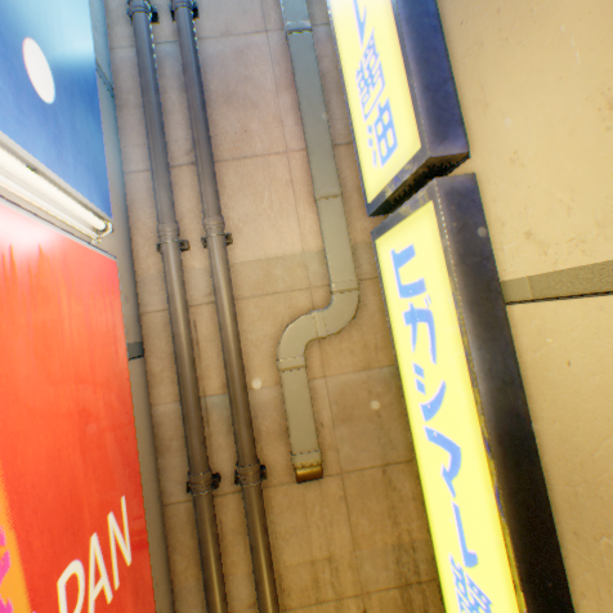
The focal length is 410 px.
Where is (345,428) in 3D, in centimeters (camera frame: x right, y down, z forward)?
(40, 132, 471)

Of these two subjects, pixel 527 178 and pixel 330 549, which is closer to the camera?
pixel 527 178

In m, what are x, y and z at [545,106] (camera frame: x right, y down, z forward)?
(1.30, -1.11, 2.32)

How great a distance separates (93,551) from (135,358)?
1.91m

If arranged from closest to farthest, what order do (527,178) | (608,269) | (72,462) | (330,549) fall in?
(608,269) → (72,462) → (527,178) → (330,549)

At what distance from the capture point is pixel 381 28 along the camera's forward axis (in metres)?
3.41

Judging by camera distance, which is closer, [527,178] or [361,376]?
[527,178]

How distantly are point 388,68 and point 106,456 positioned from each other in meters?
3.75

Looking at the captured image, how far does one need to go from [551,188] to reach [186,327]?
10.8 feet

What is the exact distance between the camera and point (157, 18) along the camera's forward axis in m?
4.65

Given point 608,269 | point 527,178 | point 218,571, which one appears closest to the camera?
point 608,269

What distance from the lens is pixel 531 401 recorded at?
2971mm

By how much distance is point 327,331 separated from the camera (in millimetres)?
4630

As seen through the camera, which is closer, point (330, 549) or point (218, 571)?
point (218, 571)

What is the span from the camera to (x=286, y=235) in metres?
4.74

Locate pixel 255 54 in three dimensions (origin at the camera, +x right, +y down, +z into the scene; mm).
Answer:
(-636, -3103, 4800)

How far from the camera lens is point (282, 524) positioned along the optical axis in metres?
4.57

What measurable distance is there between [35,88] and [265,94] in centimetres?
296

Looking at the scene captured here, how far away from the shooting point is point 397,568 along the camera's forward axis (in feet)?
15.5

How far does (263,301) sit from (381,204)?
166cm

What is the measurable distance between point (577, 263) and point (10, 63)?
10.9 ft

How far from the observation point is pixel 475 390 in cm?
303

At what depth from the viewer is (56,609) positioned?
78.8 inches
